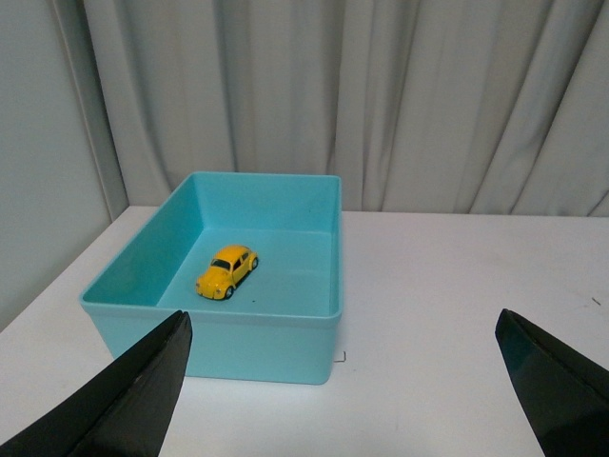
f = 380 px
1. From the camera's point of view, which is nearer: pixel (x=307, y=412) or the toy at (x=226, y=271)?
Pixel (x=307, y=412).
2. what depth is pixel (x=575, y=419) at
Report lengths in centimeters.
8 cm.
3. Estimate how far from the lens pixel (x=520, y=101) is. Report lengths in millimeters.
556 mm.
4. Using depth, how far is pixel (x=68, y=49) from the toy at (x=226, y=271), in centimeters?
39 cm.
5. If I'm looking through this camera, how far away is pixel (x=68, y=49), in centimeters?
53 cm.
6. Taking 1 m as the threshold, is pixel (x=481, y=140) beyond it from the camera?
No.
